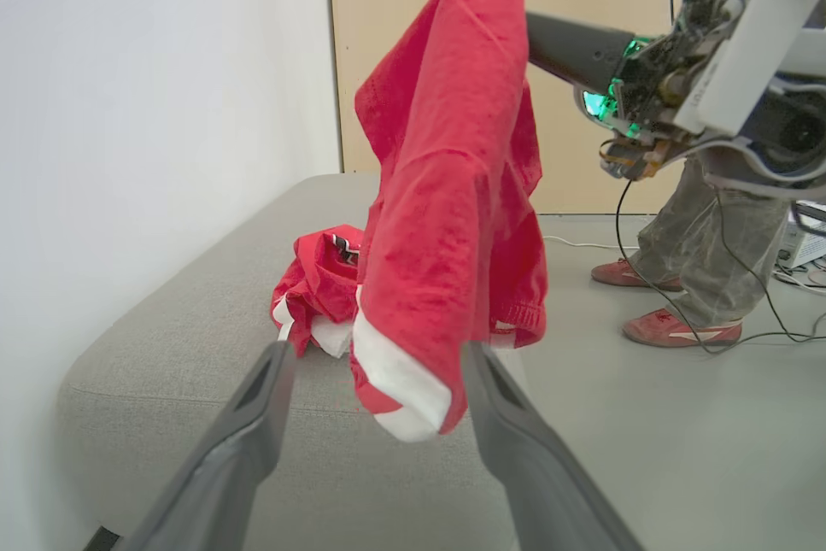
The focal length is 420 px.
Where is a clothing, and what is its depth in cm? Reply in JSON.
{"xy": [706, 304], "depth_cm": 89.4}
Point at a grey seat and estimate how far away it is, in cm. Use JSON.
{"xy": [383, 505], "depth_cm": 40.1}
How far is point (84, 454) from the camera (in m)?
0.441
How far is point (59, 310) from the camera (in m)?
0.514
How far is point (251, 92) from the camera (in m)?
0.964
